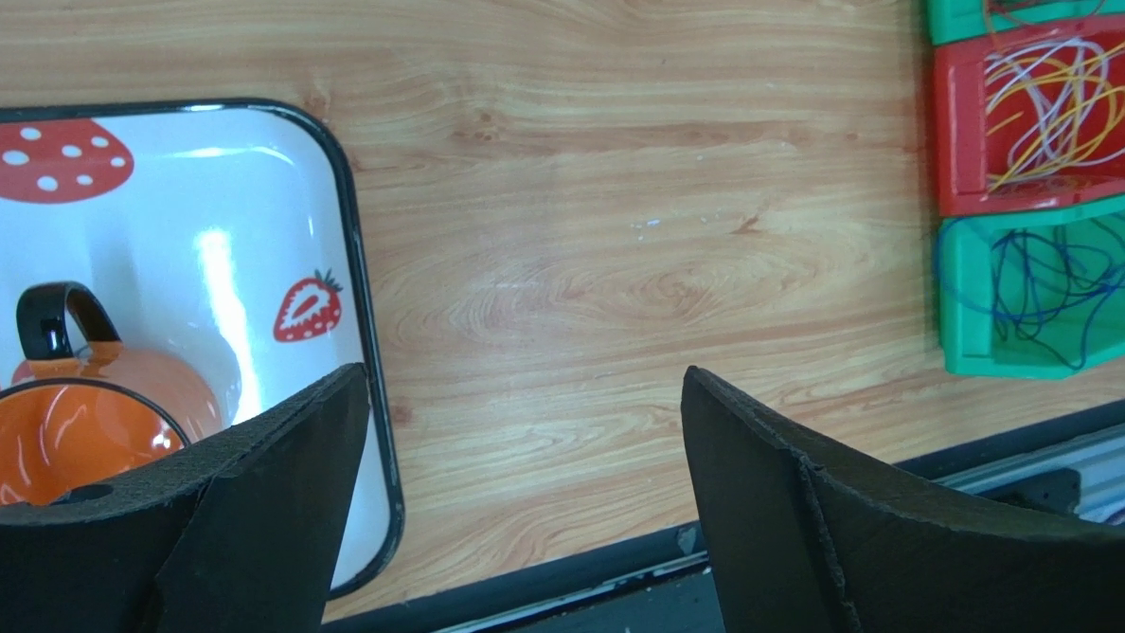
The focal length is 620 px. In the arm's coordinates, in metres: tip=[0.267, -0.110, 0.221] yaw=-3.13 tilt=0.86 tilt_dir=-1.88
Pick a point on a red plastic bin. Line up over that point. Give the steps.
Red plastic bin: pixel (971, 153)
Going straight down, the gripper lands at: (400, 314)
Error right in the image: about 0.395 m
Error up in the image: about 0.108 m
Image right, in the arm's axes = (cos(yaw), sin(yaw)) = (cos(-3.13), sin(-3.13)) = (-1.000, -0.012)
Image up, in the arm's axes = (-sin(yaw), cos(yaw)) = (0.012, -1.000)
Move = error right * image right + error up * image up = 0.395 * (-1.000, -0.012) + 0.108 * (0.012, -1.000) = (-0.394, -0.113) m
New position = tip + move = (0.267, -0.110) + (-0.394, -0.113) = (-0.127, -0.223) m
Distance to move = sqrt((-0.394)^2 + (-0.113)^2) = 0.410 m
Already lined up (within 0.02 m)? 0.410 >= 0.02, so no
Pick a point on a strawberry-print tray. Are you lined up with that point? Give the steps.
Strawberry-print tray: pixel (175, 206)
Going straight down, the gripper lands at: (400, 314)
Error right in the image: about -0.111 m
Error up in the image: about 0.056 m
Image right, in the arm's axes = (cos(yaw), sin(yaw)) = (cos(-3.13), sin(-3.13)) = (-1.000, -0.012)
Image up, in the arm's axes = (-sin(yaw), cos(yaw)) = (0.012, -1.000)
Move = error right * image right + error up * image up = -0.111 * (-1.000, -0.012) + 0.056 * (0.012, -1.000) = (0.112, -0.055) m
New position = tip + move = (0.267, -0.110) + (0.112, -0.055) = (0.379, -0.165) m
Distance to move = sqrt(0.112^2 + (-0.055)^2) = 0.125 m
Lined up (within 0.02 m)? 0.125 >= 0.02, so no
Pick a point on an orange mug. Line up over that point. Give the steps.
Orange mug: pixel (108, 409)
Going straight down, the gripper lands at: (400, 314)
Error right in the image: about -0.143 m
Error up in the image: about -0.043 m
Image right, in the arm's axes = (cos(yaw), sin(yaw)) = (cos(-3.13), sin(-3.13)) = (-1.000, -0.012)
Image up, in the arm's axes = (-sin(yaw), cos(yaw)) = (0.012, -1.000)
Move = error right * image right + error up * image up = -0.143 * (-1.000, -0.012) + (-0.043) * (0.012, -1.000) = (0.142, 0.045) m
New position = tip + move = (0.267, -0.110) + (0.142, 0.045) = (0.409, -0.065) m
Distance to move = sqrt(0.142^2 + 0.045^2) = 0.149 m
Already lined up (within 0.02 m)? 0.149 >= 0.02, so no
